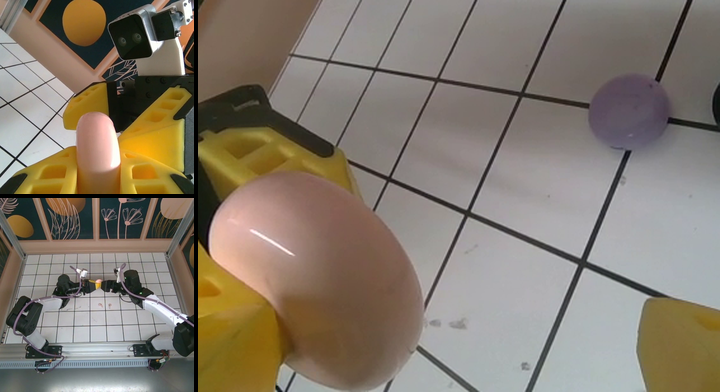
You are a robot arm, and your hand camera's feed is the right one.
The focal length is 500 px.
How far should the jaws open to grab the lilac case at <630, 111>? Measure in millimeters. 49 millimeters.
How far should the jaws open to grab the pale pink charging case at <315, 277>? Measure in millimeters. 25 millimeters.
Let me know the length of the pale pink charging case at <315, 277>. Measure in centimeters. 4.6 centimeters.
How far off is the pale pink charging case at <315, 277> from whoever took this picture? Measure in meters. 0.085 meters.
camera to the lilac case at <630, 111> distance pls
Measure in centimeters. 30.3 centimeters.
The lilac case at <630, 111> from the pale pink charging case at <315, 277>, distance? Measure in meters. 0.258 meters.
